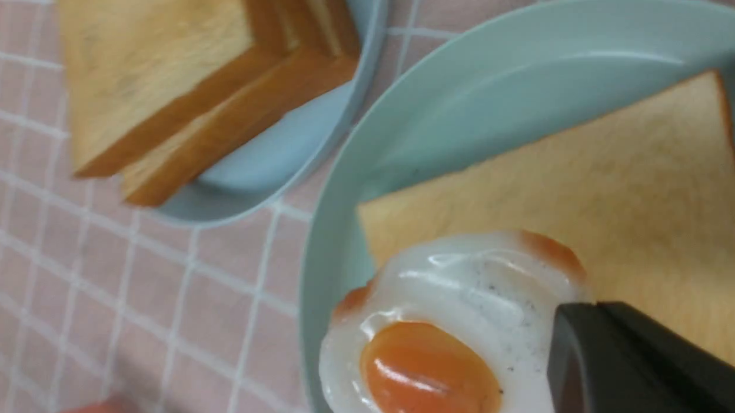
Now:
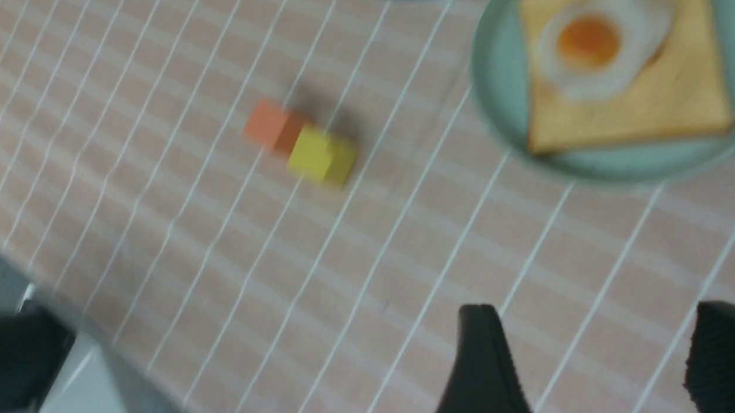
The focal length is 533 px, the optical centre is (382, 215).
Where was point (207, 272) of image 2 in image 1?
out of view
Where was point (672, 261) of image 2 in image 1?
out of view
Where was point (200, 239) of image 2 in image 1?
out of view
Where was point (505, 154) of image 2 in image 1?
out of view
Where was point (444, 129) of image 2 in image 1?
out of view
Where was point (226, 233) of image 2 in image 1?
out of view
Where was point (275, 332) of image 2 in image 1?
out of view
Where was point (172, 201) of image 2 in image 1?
out of view
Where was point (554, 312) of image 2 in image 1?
out of view
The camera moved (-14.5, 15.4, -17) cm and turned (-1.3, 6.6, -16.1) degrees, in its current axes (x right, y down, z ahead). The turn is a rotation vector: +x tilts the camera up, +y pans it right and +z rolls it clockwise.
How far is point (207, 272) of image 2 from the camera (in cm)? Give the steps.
Match in image 1: out of view, so can't triangulate
Depth by eye ≈ 47.2 cm
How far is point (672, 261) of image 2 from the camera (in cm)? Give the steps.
Match in image 1: out of view, so can't triangulate
Depth by eye ≈ 33.0 cm
